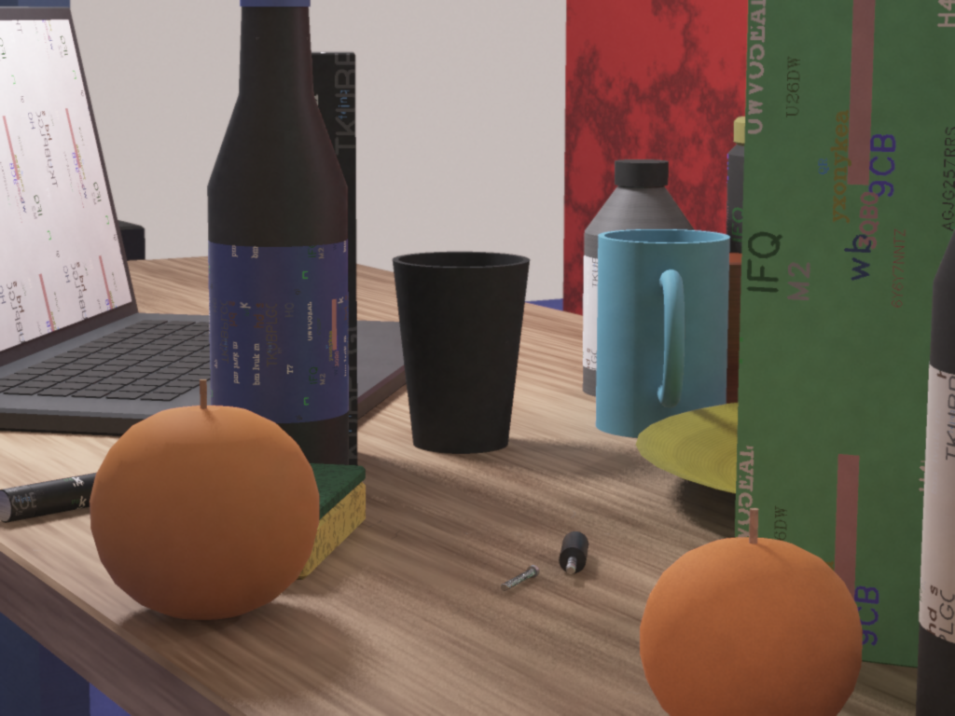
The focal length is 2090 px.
The estimated distance from the plug located at (574, 552) to the spot at (733, 221) is 408mm.
Depth-wise, of the plug located at (574, 552) and the spot at (95, 217), the nearer is the plug located at (574, 552).
The range from the camera to the mug located at (659, 325) is 1040mm.
Along the camera's viewing axis, the spot at (789, 578) is 592mm out.
Measured point to point, the bottle located at (280, 243) and the mug located at (659, 325) are 244mm apart.
The range from the camera to the battery located at (46, 498) is 881mm.
